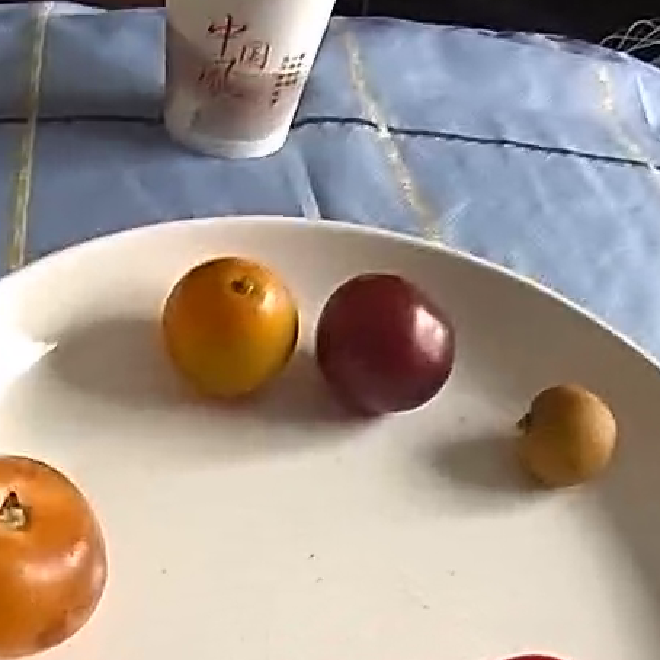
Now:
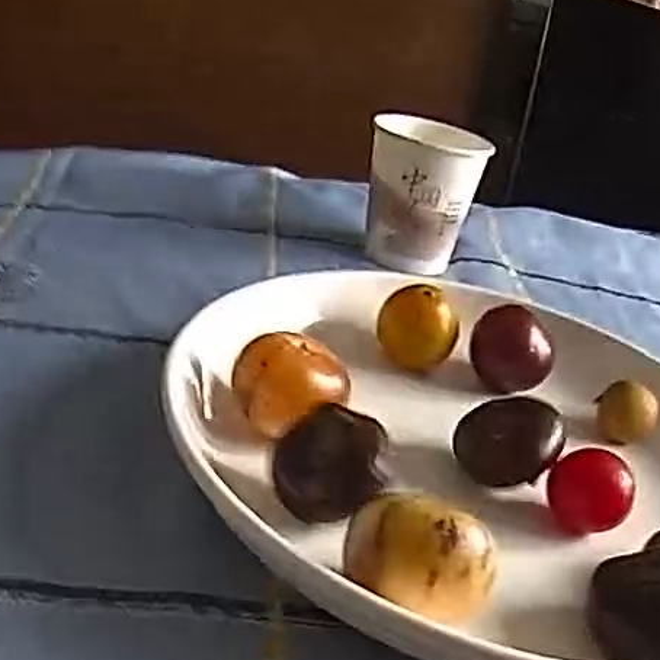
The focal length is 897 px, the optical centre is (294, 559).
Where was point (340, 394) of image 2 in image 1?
[77, 575]
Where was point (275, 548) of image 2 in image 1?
out of view
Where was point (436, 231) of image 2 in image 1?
[268, 99]
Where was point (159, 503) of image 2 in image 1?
out of view
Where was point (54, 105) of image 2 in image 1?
out of view
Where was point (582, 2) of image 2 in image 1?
out of view
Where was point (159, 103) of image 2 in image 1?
out of view
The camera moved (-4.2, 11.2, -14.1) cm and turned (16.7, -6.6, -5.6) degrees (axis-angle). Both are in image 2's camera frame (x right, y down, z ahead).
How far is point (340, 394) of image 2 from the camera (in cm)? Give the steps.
Match in image 1: (77, 575)
Lens distortion: small
Corrected for the turn = (77, 575) rotated by (-16.7, 6.6, 5.6) degrees = (163, 825)
Parallax in y = 825 - 394 = 431 px
Pixels from centre = 825 - 559 = 266 px
Depth = (focal length * move down - pixels from centre * move ahead) / parallax = (897 * 11.2 - 266 * (-14.1)) / 431 = (10046.4 - (-3750.6)) / 431 = 13797 / 431 = 32.0 cm
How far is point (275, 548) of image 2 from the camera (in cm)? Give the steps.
Match in image 1: out of view, so can't triangulate
Estimated depth ≈ 24.3 cm
